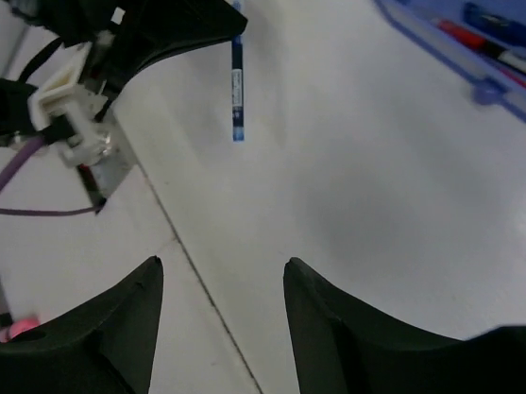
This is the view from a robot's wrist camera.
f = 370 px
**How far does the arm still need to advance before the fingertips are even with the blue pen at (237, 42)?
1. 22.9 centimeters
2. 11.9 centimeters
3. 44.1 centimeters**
1

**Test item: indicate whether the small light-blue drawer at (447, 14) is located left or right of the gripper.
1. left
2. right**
2

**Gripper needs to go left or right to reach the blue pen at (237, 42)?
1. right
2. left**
1

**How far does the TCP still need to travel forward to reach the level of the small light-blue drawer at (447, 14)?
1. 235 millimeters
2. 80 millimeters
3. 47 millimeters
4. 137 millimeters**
1

